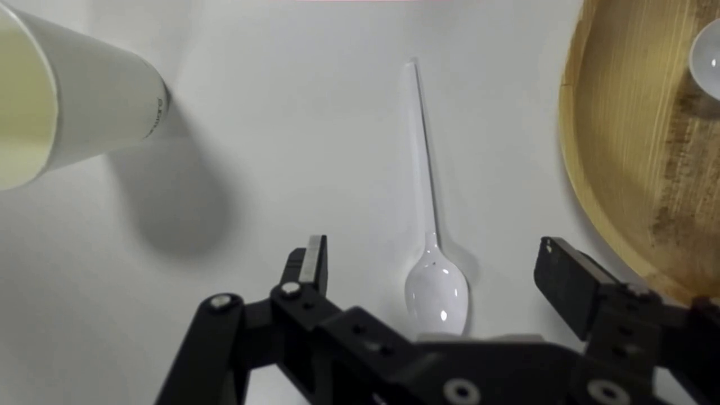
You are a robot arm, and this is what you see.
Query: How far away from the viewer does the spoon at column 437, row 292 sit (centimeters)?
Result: About 23.3cm.
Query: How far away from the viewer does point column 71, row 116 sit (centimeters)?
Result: About 14.9cm.
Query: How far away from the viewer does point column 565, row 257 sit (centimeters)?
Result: About 13.8cm.
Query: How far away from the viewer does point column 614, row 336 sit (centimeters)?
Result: About 9.0cm.
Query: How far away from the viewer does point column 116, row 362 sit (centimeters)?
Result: About 28.0cm.
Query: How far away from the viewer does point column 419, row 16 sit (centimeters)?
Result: About 20.3cm.
